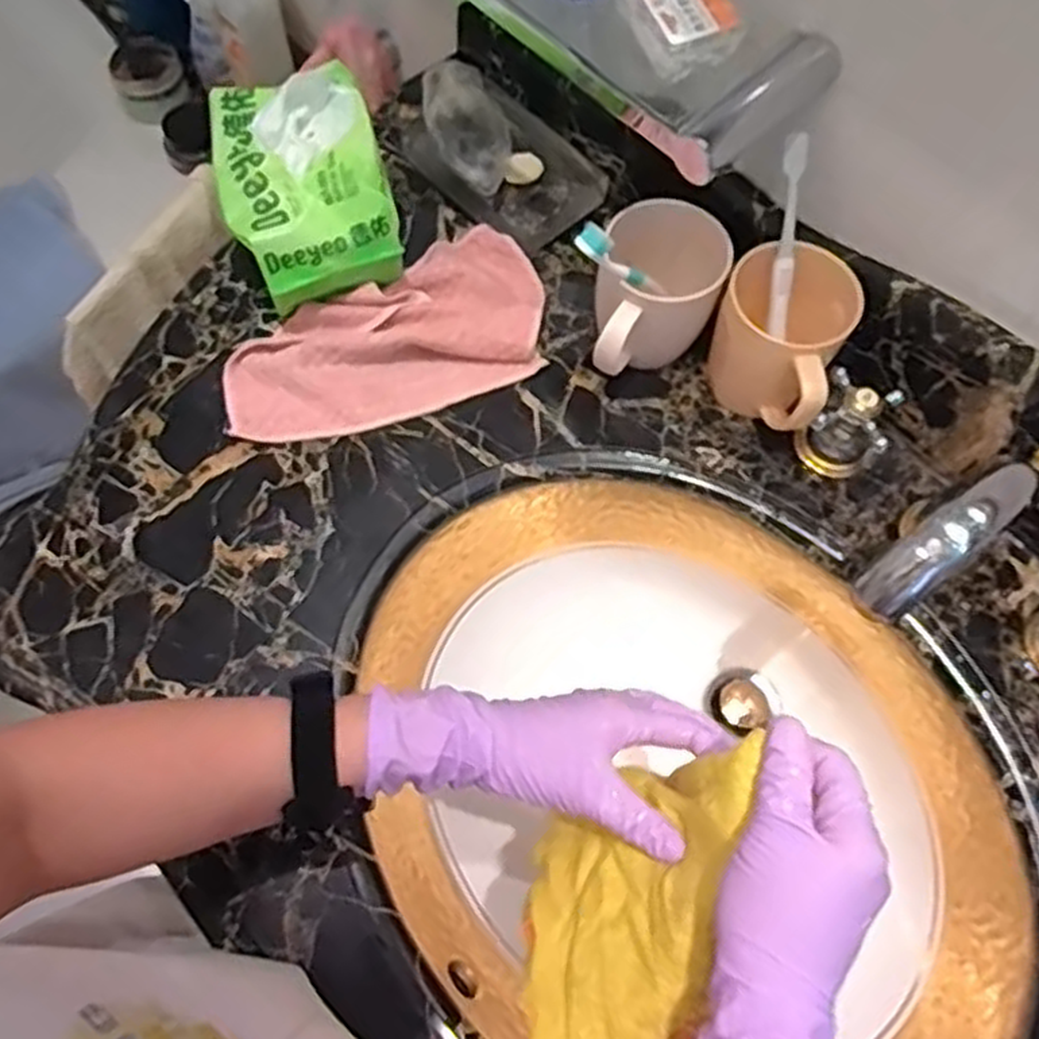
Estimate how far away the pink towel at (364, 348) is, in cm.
65.1
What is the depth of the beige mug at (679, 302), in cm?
62.0
